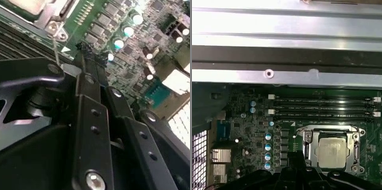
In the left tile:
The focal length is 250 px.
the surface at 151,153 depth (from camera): 3.5 inches
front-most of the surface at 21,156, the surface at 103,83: the surface at 21,156
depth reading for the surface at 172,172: 4.0 inches
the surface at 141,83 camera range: 9.8 inches
